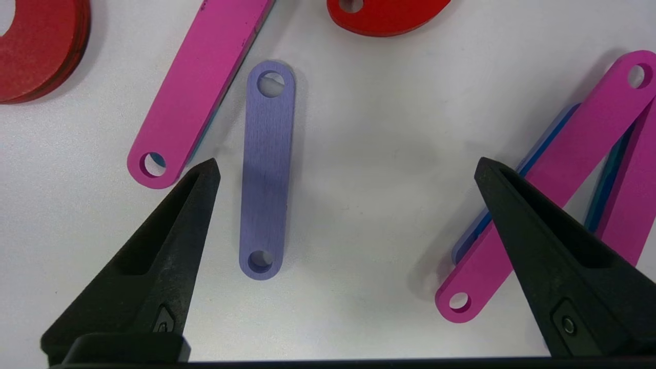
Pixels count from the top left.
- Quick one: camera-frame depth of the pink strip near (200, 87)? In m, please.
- 0.120 m
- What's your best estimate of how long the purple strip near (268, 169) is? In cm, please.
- 8.9 cm
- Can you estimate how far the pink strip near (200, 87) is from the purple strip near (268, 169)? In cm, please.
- 3.9 cm
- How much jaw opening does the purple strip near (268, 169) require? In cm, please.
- 1.9 cm
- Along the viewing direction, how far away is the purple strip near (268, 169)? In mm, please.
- 130 mm
